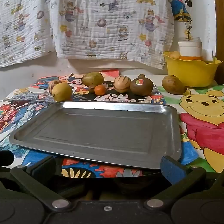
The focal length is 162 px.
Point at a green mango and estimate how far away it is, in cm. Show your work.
Location: (92, 79)
Edges: (81, 80), (103, 78)
Size in pixels = √((103 - 81)² + (80 - 78)²) = 22 px
True size ≈ 7.4 cm
Distance from the camera = focal length × true size / size in pixels = 162 × 7.4 / 22 = 54.5 cm
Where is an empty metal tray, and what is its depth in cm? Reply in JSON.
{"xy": [169, 142], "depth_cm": 24.3}
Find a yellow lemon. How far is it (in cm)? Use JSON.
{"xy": [62, 92], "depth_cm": 42.2}
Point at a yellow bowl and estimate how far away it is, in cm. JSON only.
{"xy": [191, 71], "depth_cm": 42.9}
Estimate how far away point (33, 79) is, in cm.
71.4
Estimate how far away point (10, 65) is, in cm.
68.5
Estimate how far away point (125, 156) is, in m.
0.234
